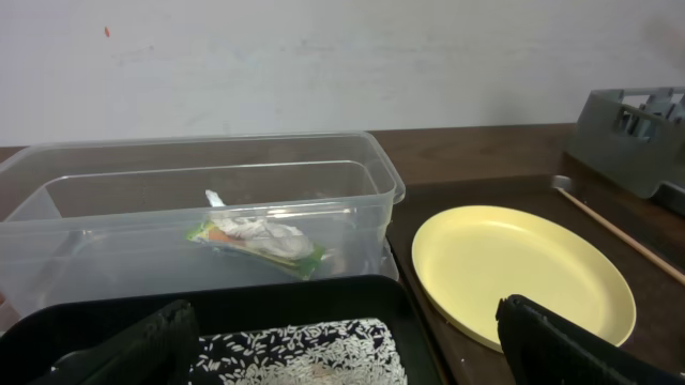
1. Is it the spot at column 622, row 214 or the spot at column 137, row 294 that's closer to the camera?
the spot at column 137, row 294
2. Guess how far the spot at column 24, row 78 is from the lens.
19.1 inches
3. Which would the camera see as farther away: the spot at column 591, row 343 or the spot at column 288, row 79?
the spot at column 288, row 79
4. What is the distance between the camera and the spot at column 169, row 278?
10.3 inches
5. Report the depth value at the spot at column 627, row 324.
10.4 inches
